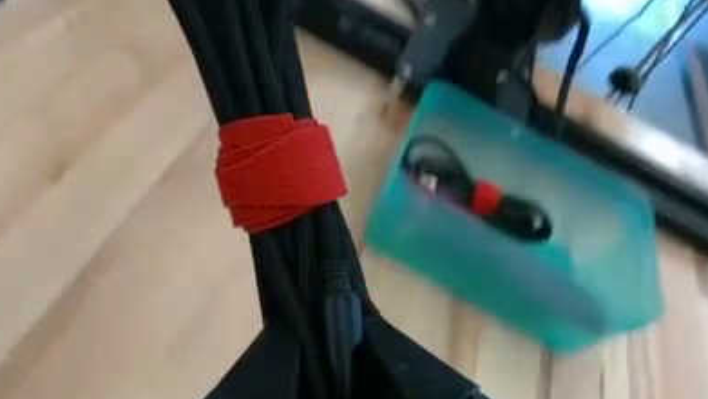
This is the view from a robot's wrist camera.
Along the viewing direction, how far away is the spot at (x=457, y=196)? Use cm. roughly 45.0 cm
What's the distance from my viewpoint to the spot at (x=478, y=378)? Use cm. roughly 36.8 cm
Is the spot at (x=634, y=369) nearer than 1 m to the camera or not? yep
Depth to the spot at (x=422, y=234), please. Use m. roughly 0.377 m
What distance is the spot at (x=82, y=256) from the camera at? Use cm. roughly 30.4 cm
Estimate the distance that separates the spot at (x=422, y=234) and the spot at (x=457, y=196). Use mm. roughly 83 mm
